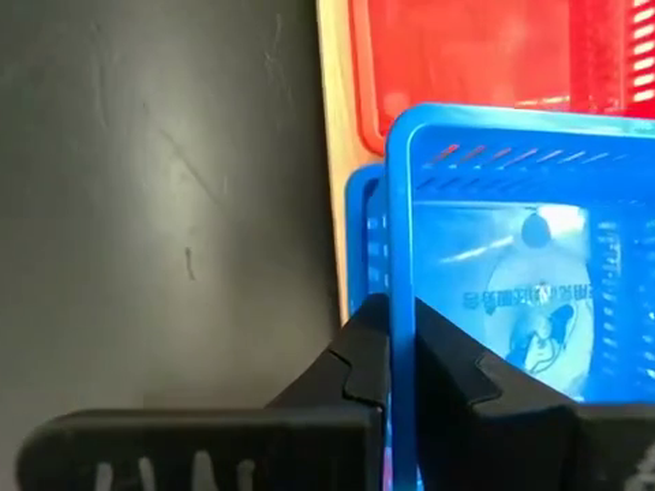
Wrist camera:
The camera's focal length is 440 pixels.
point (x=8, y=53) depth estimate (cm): 22.7
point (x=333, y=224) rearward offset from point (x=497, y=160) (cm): 13.2
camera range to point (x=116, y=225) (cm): 24.0
